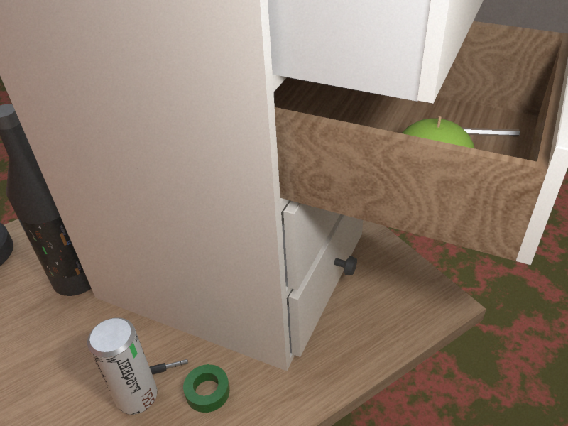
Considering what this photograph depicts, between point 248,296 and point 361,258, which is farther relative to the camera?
point 361,258

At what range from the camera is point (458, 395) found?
64.03 inches

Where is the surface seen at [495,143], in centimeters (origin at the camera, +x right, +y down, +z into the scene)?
(22.8, -7.5, 59.6)

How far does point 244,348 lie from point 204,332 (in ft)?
0.201

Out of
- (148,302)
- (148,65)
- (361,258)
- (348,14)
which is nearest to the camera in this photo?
(348,14)

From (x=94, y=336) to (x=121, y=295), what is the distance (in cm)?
17.7

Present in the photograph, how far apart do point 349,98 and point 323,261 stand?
20.7 cm

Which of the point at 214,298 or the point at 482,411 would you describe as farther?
the point at 482,411

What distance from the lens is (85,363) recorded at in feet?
2.449

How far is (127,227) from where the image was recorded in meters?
0.667

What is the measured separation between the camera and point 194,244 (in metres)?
0.629

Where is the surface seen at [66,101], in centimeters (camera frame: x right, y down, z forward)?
(-22.2, -11.3, 56.4)

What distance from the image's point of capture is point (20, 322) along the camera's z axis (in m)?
0.802

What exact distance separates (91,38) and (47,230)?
342 millimetres

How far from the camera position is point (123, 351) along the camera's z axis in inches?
23.78

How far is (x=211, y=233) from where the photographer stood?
0.601 m

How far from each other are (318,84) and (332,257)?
0.229m

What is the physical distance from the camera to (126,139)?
56.1 centimetres

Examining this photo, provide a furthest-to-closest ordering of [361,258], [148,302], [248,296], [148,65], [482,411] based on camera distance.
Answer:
[482,411], [361,258], [148,302], [248,296], [148,65]

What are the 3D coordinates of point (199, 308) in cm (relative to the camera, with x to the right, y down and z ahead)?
(-11.0, 12.4, 71.7)

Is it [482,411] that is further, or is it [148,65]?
[482,411]

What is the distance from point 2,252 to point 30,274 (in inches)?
2.38

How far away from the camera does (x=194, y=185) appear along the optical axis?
562 mm
